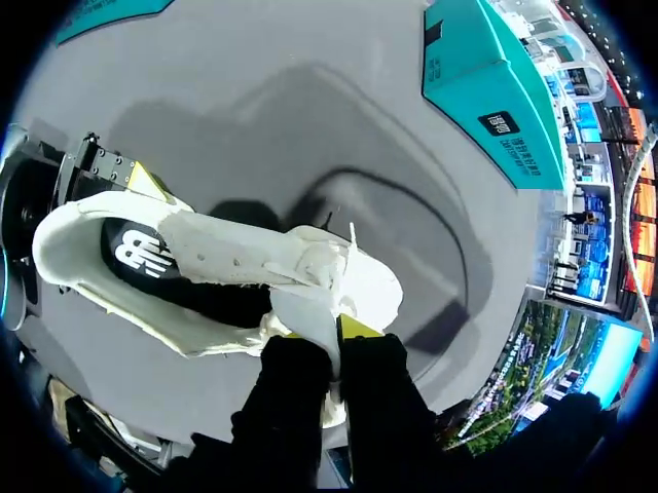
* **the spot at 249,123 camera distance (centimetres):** 17.2
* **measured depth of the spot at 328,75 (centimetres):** 19.3
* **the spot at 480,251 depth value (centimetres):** 32.7
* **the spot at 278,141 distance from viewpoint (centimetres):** 18.5
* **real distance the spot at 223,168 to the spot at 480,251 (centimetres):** 40.4
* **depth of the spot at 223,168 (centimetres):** 17.0
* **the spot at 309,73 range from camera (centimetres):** 18.5
